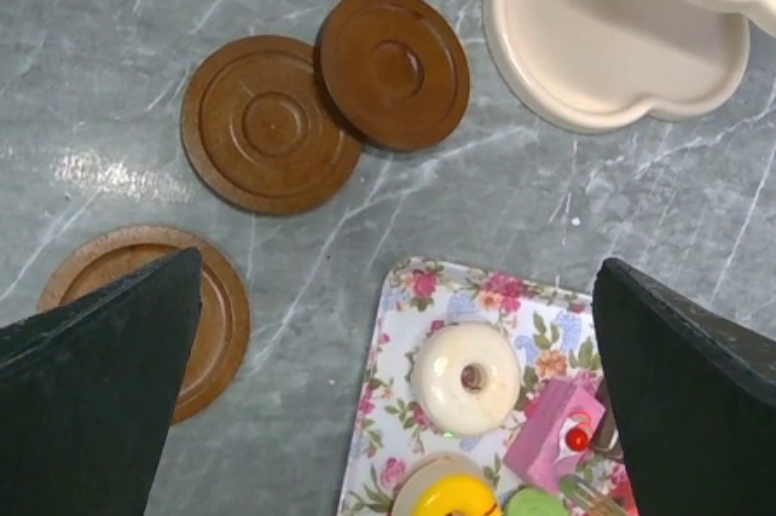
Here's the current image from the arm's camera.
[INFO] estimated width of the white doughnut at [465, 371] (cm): 7
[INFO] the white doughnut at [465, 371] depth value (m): 0.43
